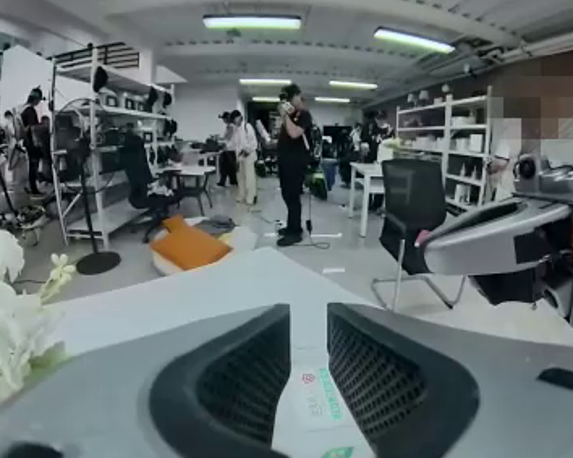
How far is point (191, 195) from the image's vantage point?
319.8 cm

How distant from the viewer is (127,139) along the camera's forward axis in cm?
256.7

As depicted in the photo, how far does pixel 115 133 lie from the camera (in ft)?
7.933

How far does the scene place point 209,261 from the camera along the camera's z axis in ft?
5.907

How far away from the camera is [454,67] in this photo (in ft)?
10.954

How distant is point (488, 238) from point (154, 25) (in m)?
4.695

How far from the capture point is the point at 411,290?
181.6 centimetres

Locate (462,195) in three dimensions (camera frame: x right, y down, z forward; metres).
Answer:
(3.021, -0.501, 3.594)

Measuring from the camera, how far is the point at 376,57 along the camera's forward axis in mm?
3889

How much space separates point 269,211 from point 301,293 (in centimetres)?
317.2

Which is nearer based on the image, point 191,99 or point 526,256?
point 526,256

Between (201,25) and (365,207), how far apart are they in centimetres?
376.0

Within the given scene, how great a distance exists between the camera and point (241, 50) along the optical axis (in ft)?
12.583

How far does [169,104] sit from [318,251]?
3216mm

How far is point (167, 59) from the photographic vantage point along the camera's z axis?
4.139m

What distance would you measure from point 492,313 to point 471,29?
3531 millimetres

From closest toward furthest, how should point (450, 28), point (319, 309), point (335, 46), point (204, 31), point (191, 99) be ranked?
point (319, 309), point (450, 28), point (204, 31), point (335, 46), point (191, 99)

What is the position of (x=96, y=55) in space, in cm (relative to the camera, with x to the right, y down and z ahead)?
(-191.0, -158.6, 169.4)

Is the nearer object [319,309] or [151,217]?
[319,309]

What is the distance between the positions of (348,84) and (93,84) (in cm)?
463.1

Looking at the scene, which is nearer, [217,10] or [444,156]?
[217,10]

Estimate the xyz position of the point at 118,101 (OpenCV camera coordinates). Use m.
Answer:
(-2.114, -1.493, 2.462)

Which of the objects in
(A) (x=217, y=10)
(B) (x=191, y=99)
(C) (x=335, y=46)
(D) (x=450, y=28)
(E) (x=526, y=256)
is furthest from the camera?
(B) (x=191, y=99)
